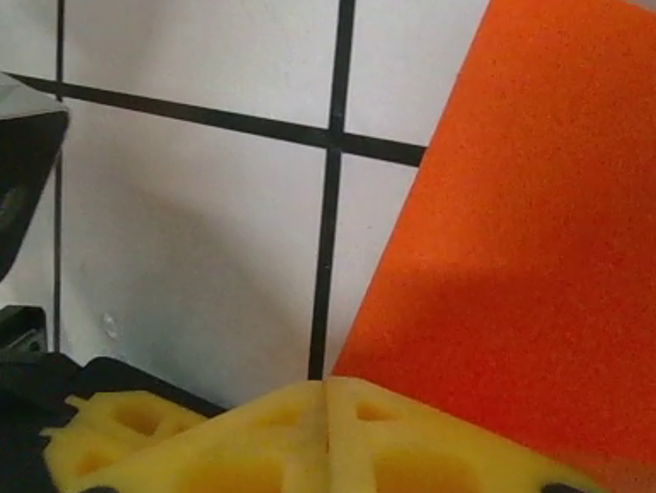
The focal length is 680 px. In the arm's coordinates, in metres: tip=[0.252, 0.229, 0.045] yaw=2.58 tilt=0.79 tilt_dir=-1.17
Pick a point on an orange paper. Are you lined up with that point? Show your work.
Orange paper: pixel (615, 278)
Where the gripper would land if it went straight down: (438, 357)
Gap right in the picture ≈ 0.028 m
Gap up in the picture ≈ 0.017 m
Picture right, in the arm's axes = (cos(yaw), sin(yaw)) = (cos(2.58), sin(2.58)) = (-0.846, 0.533)
Picture up, in the arm's axes = (-sin(yaw), cos(yaw)) = (-0.533, -0.846)
Move = gap right * picture right + gap up * picture up = 0.028 * (-0.846, 0.533) + 0.017 * (-0.533, -0.846) = (-0.033, 0.001) m
Goal = tip + move = (0.252, 0.229) + (-0.033, 0.001) = (0.219, 0.230) m
Length of the move = sqrt((-0.033)^2 + 0.001^2) = 0.033 m
Lined up (within 0.02 m)? 0.033 >= 0.02, so no
